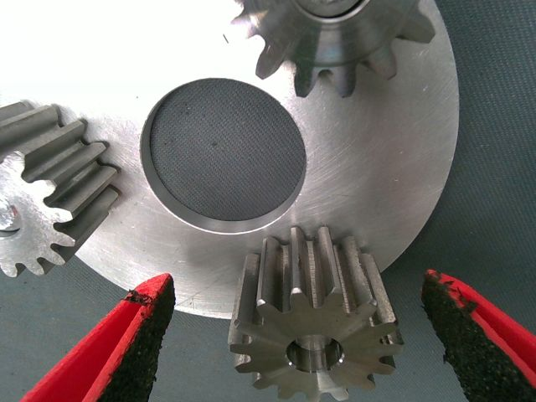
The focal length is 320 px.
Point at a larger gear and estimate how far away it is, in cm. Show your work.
Location: (314, 322)
Opposite edges: (229, 346), (384, 289)
Apparent size = sqrt((384 - 229)^2 + (346 - 289)^2) = 165 px
Physical size ≈ 4.6 cm
Depth = focal length * physical size / apparent size = 320 * 4.6 / 165 = 8.9 cm
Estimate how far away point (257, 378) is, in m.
0.094
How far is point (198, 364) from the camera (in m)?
0.150
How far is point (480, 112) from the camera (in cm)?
9.3
